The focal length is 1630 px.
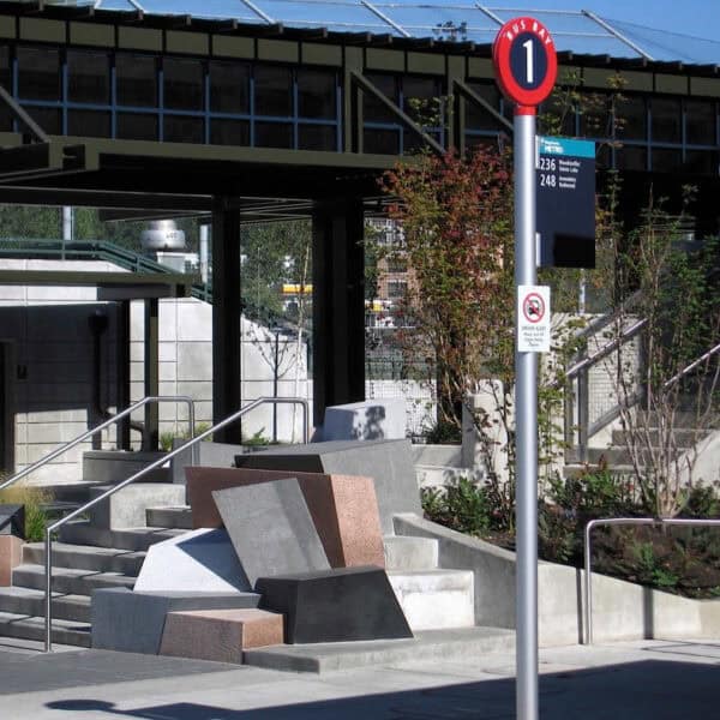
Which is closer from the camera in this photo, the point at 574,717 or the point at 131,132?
the point at 574,717

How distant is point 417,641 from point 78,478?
17478 mm

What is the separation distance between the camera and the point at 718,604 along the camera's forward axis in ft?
45.7

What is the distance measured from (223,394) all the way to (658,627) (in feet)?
47.6

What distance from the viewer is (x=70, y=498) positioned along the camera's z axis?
914 inches

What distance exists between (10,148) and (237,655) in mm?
8738

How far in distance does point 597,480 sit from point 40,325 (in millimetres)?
16240

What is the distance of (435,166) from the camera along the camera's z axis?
16797 mm

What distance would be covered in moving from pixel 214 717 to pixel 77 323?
20.5 m

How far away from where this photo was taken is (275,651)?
39.7ft

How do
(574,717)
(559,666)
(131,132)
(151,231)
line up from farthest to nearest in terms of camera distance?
(151,231), (131,132), (559,666), (574,717)

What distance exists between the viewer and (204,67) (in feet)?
88.7

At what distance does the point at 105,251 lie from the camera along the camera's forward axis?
34.7m

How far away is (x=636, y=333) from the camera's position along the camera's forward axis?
16719 mm

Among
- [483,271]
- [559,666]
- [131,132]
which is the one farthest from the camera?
[131,132]

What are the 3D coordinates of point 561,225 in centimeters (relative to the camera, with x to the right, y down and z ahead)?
(106, -71, 855)

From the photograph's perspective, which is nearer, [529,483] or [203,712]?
[529,483]

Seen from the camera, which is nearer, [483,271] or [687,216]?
[483,271]

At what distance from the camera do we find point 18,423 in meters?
29.4

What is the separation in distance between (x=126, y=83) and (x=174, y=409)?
8.13 m

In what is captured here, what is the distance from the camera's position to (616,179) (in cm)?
1605

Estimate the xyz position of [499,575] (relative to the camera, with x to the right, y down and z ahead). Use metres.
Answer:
(1.17, 1.81, 13.64)

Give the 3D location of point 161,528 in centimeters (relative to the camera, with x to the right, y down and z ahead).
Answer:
(-193, 164, 1582)
